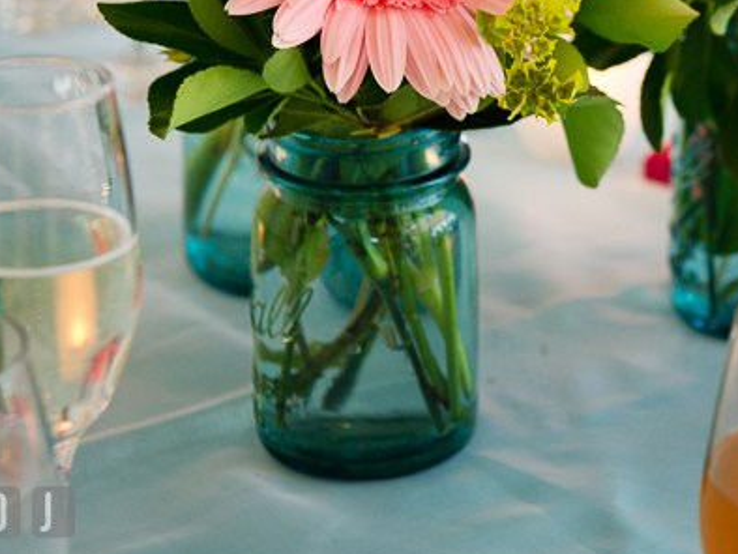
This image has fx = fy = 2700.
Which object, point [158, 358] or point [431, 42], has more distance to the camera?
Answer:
Point [158, 358] lies farther out.
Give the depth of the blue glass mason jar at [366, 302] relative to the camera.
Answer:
About 103.2 centimetres from the camera.
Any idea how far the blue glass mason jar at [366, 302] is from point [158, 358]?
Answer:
Around 15.4 centimetres, point to point.
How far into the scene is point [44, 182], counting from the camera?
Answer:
About 101.0 centimetres.
